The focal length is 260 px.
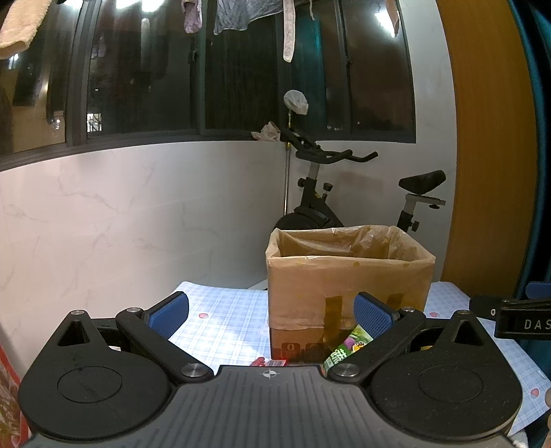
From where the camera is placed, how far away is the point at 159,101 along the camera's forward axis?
1.240 metres

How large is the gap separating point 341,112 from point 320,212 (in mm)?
868

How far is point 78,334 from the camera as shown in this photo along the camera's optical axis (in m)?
0.073

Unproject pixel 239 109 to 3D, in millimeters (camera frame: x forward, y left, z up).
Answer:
(1677, 248, 862)

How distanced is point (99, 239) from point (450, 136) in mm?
1898

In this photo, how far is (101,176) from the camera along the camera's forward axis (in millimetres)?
908

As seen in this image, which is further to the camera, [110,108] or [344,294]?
[110,108]

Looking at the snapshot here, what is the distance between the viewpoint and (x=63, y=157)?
29.73 inches

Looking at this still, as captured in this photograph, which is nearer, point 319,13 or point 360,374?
point 360,374

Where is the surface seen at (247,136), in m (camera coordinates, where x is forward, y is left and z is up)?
(1.617, 0.180, 0.615)

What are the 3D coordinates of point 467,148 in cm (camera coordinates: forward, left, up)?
(67.1, -67.3, 28.5)

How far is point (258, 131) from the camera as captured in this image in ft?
5.858

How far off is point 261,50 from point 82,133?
1538 millimetres

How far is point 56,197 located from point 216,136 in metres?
1.002

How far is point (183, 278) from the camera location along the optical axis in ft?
4.217

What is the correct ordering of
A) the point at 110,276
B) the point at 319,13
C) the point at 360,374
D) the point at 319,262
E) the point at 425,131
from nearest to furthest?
the point at 360,374
the point at 319,262
the point at 110,276
the point at 425,131
the point at 319,13

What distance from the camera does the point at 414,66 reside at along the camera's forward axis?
1.199m

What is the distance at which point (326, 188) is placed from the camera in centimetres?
146.3

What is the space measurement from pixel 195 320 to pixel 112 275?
2.273ft

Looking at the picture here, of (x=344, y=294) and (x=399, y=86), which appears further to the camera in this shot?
(x=399, y=86)

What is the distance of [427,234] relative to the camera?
1308mm

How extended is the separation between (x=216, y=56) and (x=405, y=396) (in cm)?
193.8

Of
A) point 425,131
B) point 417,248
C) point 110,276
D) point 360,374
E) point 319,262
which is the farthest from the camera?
point 425,131
